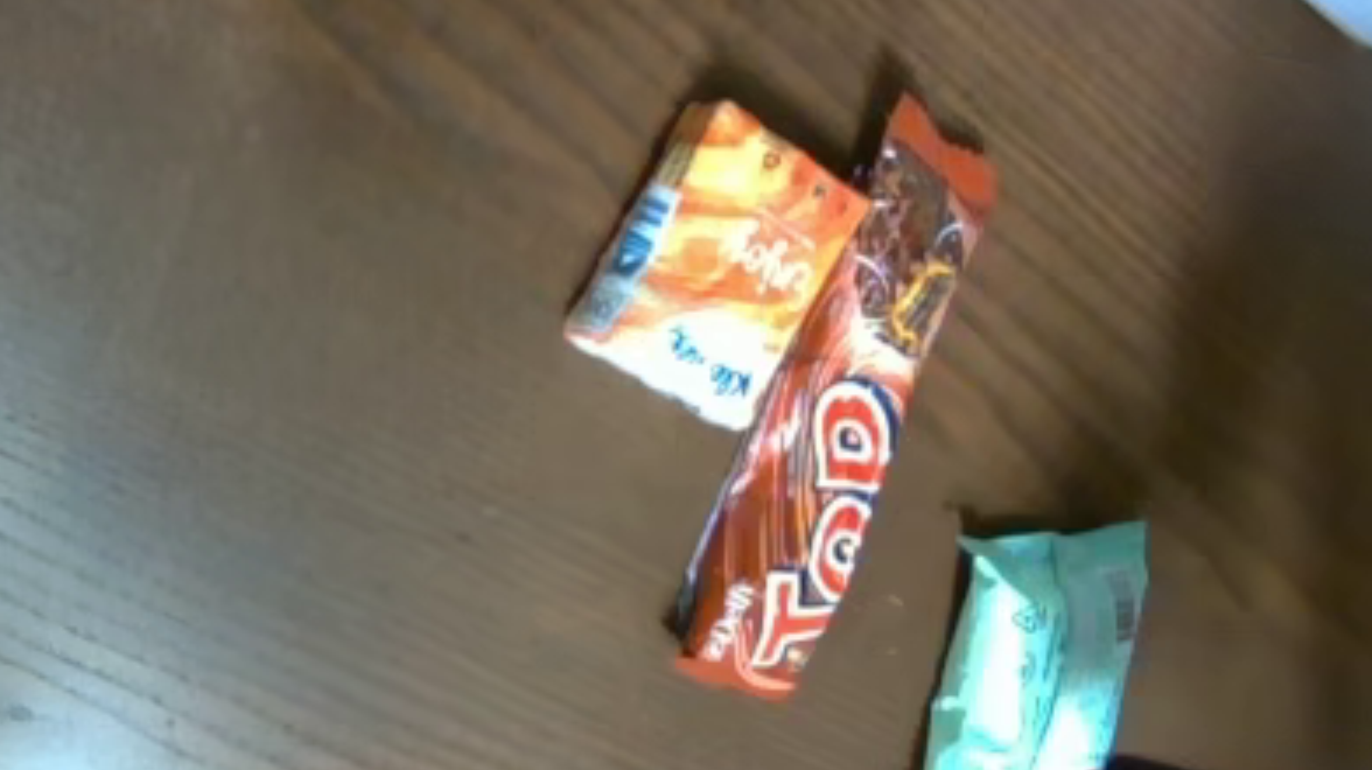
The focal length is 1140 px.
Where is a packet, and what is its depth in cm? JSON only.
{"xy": [740, 218], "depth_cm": 29.4}
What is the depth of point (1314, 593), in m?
0.435
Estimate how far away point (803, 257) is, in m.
0.300
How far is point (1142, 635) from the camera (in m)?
0.412
